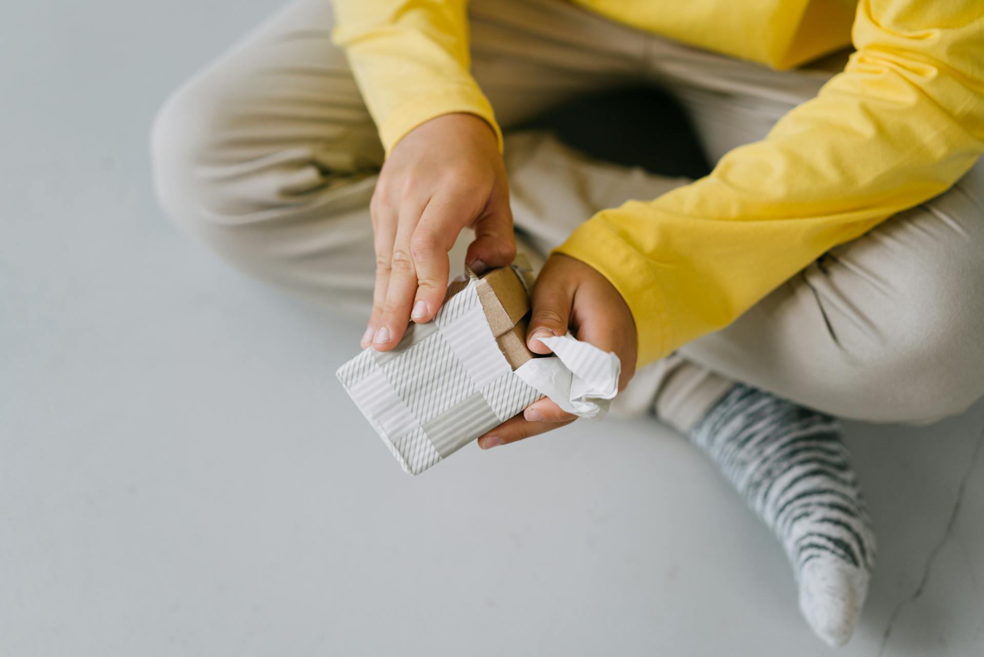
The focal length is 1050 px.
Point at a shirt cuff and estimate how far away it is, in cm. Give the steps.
Location: (625, 282)
Opposite edges: (583, 223), (666, 351)
Span in pixels = sqrt((666 - 583)^2 + (351 - 223)^2) = 153 px
Physical span: about 8.9 cm
Depth = focal length * physical span / span in pixels = 1050 * 8.9 / 153 = 61.1 cm
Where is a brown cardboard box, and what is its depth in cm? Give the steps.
Location: (504, 310)
Opposite edges: (491, 270), (521, 363)
Span in pixels = sqrt((521 - 491)^2 + (363 - 270)^2) = 98 px
Physical span: about 5.3 cm
Depth = focal length * physical span / span in pixels = 1050 * 5.3 / 98 = 56.8 cm
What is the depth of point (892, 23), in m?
0.618
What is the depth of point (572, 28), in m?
0.811
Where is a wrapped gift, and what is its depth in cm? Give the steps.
Location: (471, 372)
Opposite edges: (355, 402), (613, 355)
Span in pixels = sqrt((613 - 355)^2 + (402 - 355)^2) = 262 px
Physical span: about 14.3 cm
Depth = focal length * physical span / span in pixels = 1050 * 14.3 / 262 = 57.3 cm
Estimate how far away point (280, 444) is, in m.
0.807
